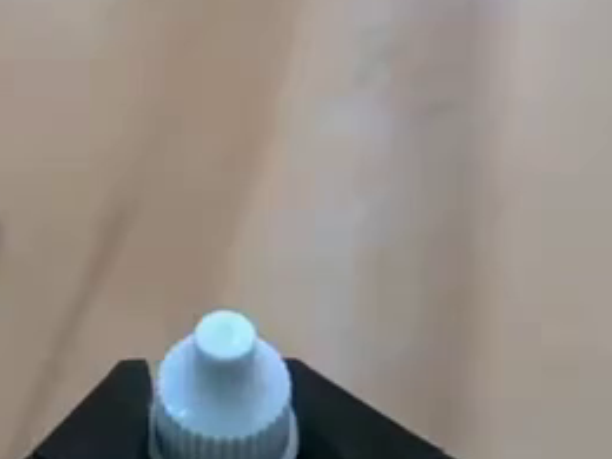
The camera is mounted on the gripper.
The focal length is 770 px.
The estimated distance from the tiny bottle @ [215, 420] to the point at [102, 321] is 68 millimeters.
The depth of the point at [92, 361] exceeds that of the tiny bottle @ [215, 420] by 56 millimeters.
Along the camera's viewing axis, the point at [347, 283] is 146 millimeters out.
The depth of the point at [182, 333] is 136 millimeters.
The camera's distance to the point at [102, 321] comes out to 136 millimeters.
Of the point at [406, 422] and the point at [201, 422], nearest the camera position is the point at [201, 422].
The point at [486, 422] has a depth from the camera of 131 millimeters.
